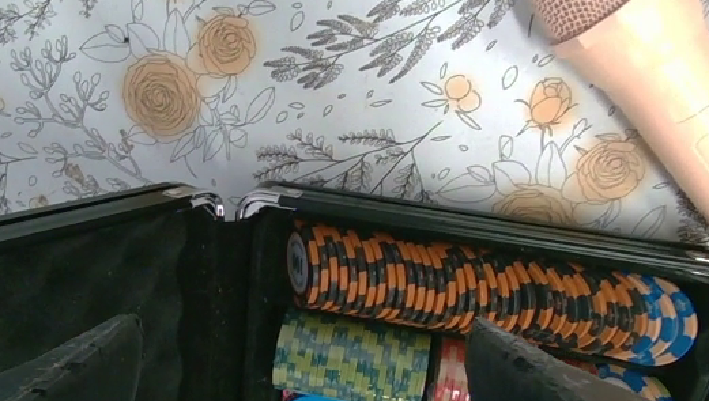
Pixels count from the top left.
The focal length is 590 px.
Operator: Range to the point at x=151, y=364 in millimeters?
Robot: About 253 millimeters.
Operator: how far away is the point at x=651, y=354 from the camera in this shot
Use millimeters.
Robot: About 245 millimeters.
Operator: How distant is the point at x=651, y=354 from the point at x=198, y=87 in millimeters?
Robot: About 228 millimeters.
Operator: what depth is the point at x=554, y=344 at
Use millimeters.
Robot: About 252 millimeters.
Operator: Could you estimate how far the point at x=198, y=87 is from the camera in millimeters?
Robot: About 273 millimeters.
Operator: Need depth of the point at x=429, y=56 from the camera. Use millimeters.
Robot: About 257 millimeters.
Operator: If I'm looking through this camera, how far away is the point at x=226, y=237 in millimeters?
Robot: About 247 millimeters.
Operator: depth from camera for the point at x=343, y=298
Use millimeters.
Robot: About 246 millimeters.
